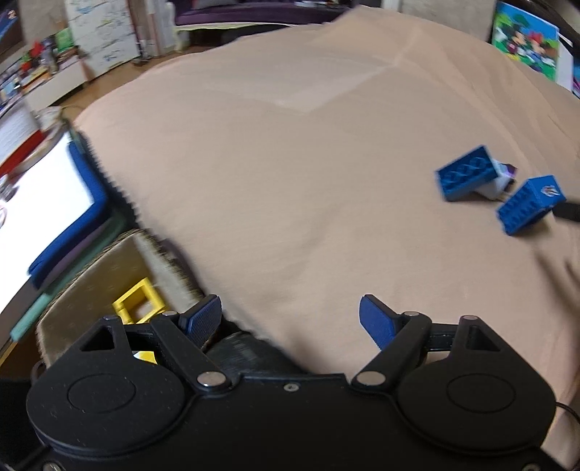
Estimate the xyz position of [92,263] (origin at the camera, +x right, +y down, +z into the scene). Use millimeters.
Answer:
(-259, 34, 281)

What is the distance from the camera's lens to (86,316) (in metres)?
0.288

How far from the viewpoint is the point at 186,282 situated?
274 millimetres

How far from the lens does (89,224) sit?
36.7 cm

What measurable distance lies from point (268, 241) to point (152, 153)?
229mm

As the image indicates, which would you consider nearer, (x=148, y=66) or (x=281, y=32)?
(x=281, y=32)

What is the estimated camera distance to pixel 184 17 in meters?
1.460

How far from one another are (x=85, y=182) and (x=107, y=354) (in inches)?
20.56

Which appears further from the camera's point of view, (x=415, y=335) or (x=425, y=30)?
(x=425, y=30)

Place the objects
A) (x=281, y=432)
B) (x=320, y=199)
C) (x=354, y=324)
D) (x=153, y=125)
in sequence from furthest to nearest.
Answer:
(x=153, y=125)
(x=320, y=199)
(x=354, y=324)
(x=281, y=432)

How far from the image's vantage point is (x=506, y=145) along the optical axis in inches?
11.60

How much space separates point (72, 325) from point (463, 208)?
0.508 metres

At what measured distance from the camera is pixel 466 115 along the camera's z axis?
0.332m

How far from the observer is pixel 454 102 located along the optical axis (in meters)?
0.355

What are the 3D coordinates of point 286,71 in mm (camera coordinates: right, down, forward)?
(-11, -316, 449)

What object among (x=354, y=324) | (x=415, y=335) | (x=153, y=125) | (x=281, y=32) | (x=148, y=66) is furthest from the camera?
(x=148, y=66)

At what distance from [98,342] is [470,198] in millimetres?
317

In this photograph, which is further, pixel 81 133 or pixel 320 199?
pixel 81 133

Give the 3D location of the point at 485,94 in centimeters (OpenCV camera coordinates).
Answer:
(39.4, -29.1, 39.0)

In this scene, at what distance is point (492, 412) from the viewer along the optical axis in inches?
1.53

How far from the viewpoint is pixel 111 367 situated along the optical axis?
56 millimetres

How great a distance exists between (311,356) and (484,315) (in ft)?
0.508

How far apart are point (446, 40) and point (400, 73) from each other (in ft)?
0.764
